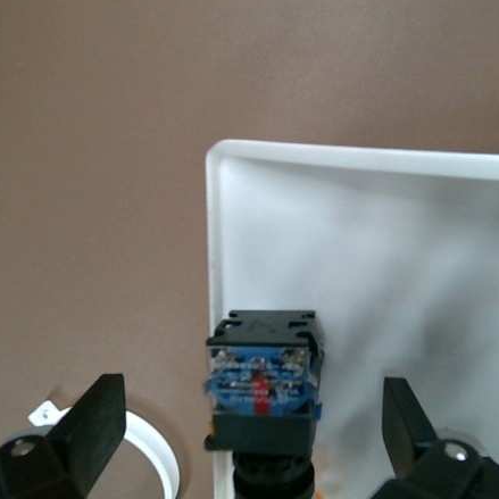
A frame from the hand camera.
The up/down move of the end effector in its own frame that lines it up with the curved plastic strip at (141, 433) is 17 centimeters down.
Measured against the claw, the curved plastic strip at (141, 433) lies left.
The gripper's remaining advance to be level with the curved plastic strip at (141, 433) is 25 centimeters.
